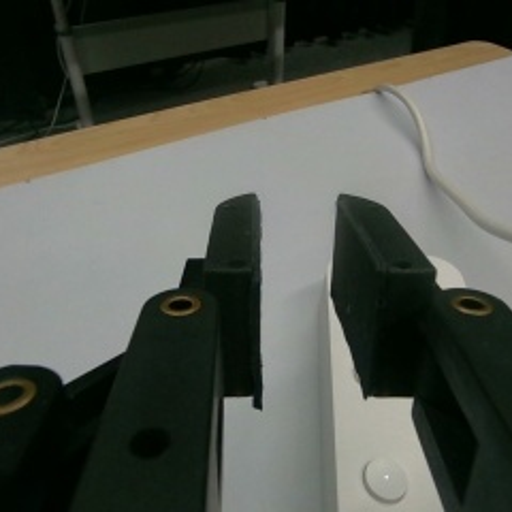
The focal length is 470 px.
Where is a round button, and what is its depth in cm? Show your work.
Position in the image: (385, 474)
Opposite edges: (363, 481), (406, 481)
Size in the image = 406 - 363 = 43 px
Actual size ≈ 1.5 cm
Depth = focal length * actual size / size in the image = 470 * 1.5 / 43 = 16.4 cm
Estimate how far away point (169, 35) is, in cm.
166.5
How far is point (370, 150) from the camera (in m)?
0.382
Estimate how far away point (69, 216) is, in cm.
31.8
